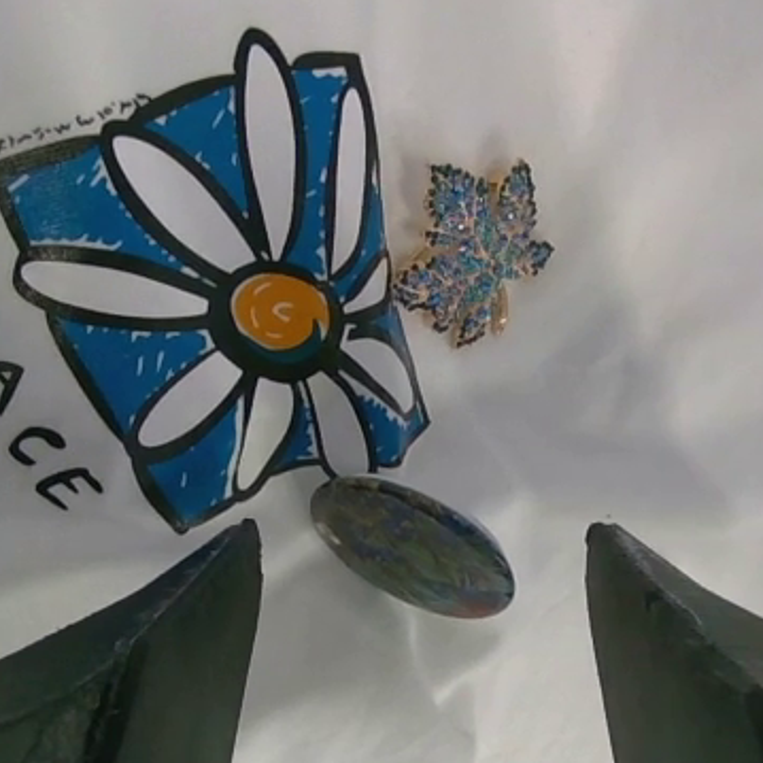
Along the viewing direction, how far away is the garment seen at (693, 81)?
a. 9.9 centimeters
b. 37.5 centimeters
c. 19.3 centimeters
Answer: c
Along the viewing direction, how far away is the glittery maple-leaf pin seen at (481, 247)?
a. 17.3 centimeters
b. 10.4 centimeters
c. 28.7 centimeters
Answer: a
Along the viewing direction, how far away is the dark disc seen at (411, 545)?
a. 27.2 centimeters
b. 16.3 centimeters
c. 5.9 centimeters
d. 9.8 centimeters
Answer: b
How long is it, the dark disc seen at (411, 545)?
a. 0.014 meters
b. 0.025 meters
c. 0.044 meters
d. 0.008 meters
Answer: c
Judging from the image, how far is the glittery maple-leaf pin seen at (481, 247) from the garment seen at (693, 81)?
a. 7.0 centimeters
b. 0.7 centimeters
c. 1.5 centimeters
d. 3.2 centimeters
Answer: a
